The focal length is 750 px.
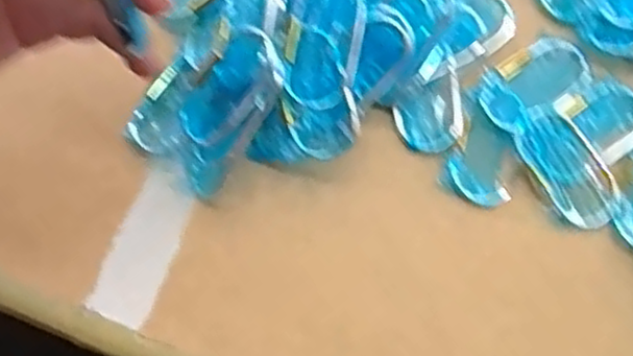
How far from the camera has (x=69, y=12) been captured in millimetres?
293

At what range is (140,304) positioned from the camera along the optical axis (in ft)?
1.09

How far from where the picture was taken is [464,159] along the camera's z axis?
0.35 m

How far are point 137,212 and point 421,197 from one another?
13.1 centimetres

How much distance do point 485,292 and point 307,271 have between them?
80mm

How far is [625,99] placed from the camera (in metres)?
0.36

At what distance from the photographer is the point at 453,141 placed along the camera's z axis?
0.35m

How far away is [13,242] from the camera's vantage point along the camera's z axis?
0.34 meters

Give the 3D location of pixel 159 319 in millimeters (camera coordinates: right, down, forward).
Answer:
(-69, 62, 331)

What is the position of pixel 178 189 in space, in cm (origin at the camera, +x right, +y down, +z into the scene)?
(-6.3, 0.5, 34.4)

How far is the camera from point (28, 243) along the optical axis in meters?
0.35

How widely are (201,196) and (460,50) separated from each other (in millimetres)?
139

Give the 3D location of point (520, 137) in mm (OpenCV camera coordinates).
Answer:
(96, -19, 351)

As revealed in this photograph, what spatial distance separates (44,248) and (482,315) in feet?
0.66

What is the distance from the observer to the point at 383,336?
1.080 ft

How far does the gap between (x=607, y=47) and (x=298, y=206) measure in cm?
16.8

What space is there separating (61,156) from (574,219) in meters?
0.24

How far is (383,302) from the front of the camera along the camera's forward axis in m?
0.33
